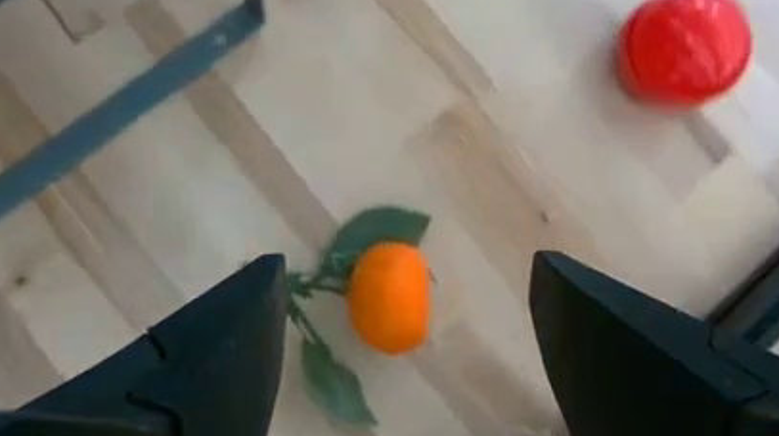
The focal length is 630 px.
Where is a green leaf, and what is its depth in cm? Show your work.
Pixel: (335, 391)
Opposite edges: (301, 354), (370, 423)
Apparent size = sqrt((370 - 301)**2 + (423 - 354)**2) = 98 px
True size ~ 4.2 cm
Distance from the camera = focal length * true size / apparent size = 630 * 4.2 / 98 = 27.0 cm
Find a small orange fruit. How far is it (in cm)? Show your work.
Pixel: (391, 289)
Opposite edges: (388, 243), (388, 352)
Apparent size = 352 - 243 = 109 px
True size ~ 4.2 cm
Distance from the camera = focal length * true size / apparent size = 630 * 4.2 / 109 = 24.3 cm
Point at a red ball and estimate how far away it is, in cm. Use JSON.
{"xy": [684, 41], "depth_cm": 27.1}
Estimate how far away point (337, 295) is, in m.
0.28
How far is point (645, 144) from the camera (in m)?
0.30
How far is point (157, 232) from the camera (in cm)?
27.5
